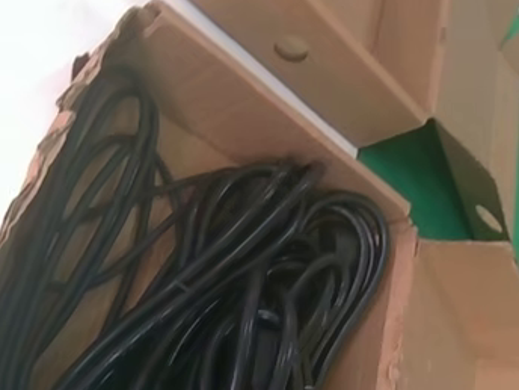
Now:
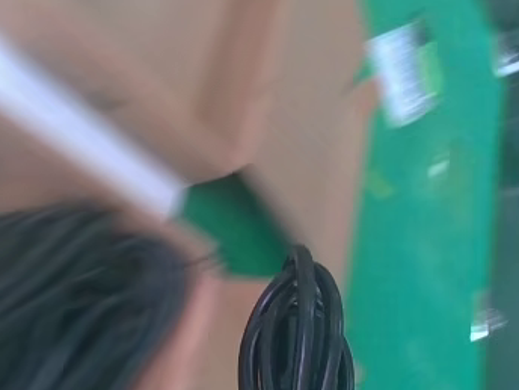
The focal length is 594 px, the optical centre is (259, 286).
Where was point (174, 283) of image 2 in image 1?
[379, 245]
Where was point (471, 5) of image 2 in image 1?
out of view
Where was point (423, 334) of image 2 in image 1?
out of view
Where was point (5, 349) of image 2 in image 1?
[225, 316]
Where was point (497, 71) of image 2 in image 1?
out of view
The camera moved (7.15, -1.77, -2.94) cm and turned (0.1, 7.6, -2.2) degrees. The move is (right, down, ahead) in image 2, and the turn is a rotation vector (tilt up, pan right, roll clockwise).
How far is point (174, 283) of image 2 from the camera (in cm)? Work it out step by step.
Match in image 1: (379, 245)
Lens distortion: small
Corrected for the turn = (379, 245) rotated by (-0.1, -7.6, 2.2) degrees = (300, 250)
Shift in x = 300 − 174 = 126 px
Pixels from centre = 300 − 259 = 41 px
Depth = (focal length × move right − pixels from centre × move ahead) / shift = (594 × 7.15 − 41 × (-2.94)) / 126 = (4247.1 − (-120.54)) / 126 = 4367.64 / 126 = 34.7 cm
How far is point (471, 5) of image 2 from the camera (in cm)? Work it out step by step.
Match in image 1: out of view, so can't triangulate
Depth by eye ≈ 96.5 cm
